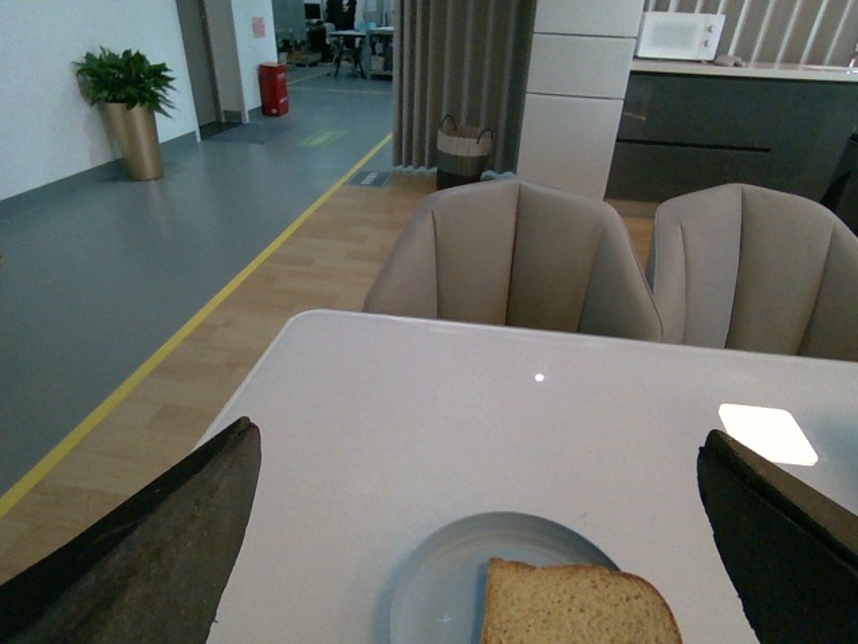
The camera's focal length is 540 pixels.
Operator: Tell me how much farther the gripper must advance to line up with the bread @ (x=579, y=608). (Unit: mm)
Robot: Around 163 mm to go.
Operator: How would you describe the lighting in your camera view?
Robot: Rather dim indoor light, with bright reflections on the table
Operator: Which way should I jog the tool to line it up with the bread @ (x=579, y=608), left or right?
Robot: It's right for the bread @ (x=579, y=608).
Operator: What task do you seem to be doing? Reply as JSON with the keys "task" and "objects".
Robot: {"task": "picking up or placing a slice of bread on a plate", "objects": ["slice of bread", "plate"]}
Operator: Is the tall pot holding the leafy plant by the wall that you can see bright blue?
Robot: No, it's gold-coloured.
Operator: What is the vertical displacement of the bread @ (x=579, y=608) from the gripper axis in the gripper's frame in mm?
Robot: I'd say 310 mm down.
